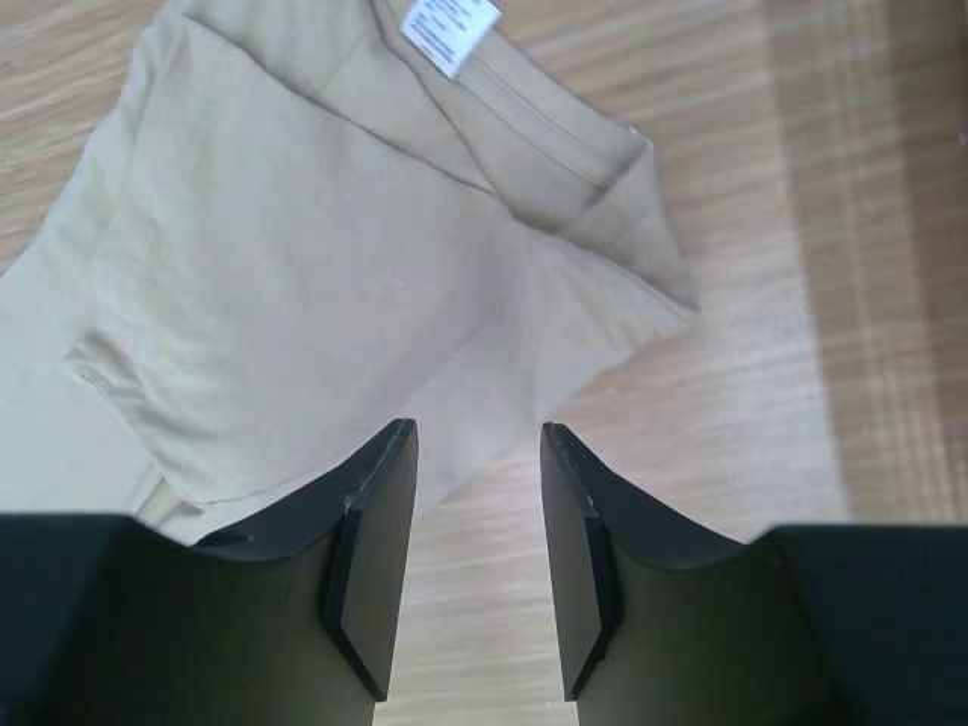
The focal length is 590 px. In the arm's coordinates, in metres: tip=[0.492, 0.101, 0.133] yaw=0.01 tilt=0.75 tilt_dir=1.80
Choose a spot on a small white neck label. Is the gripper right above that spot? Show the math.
Small white neck label: at (445, 29)
Where the gripper would land: (530, 366)
Gap right in the image ≈ -0.037 m
Gap up in the image ≈ 0.138 m
Image right, in the arm's axes = (cos(yaw), sin(yaw)) = (cos(0.01), sin(0.01)) = (1.000, 0.010)
Image up, in the arm's axes = (-sin(yaw), cos(yaw)) = (-0.010, 1.000)
Move = gap right × image right + gap up × image up = -0.037 × (1.000, 0.010) + 0.138 × (-0.010, 1.000) = (-0.038, 0.138) m
Target = tip + move = (0.492, 0.101) + (-0.038, 0.138) = (0.454, 0.239) m
Length of the move = √((-0.038)² + 0.138²) = 0.143 m
Lined up (within 0.02 m)? 0.143 ≥ 0.02, so no
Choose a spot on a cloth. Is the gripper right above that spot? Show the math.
Cloth: at (310, 241)
Where the gripper would land: (530, 366)
Gap right in the image ≈ -0.099 m
Gap up in the image ≈ 0.054 m
Image right, in the arm's axes = (cos(yaw), sin(yaw)) = (cos(0.01), sin(0.01)) = (1.000, 0.010)
Image up, in the arm's axes = (-sin(yaw), cos(yaw)) = (-0.010, 1.000)
Move = gap right × image right + gap up × image up = -0.099 × (1.000, 0.010) + 0.054 × (-0.010, 1.000) = (-0.100, 0.053) m
Target = tip + move = (0.492, 0.101) + (-0.100, 0.053) = (0.392, 0.154) m
Length of the move = √((-0.100)² + 0.053²) = 0.113 m
Lined up (within 0.02 m)? 0.113 ≥ 0.02, so no
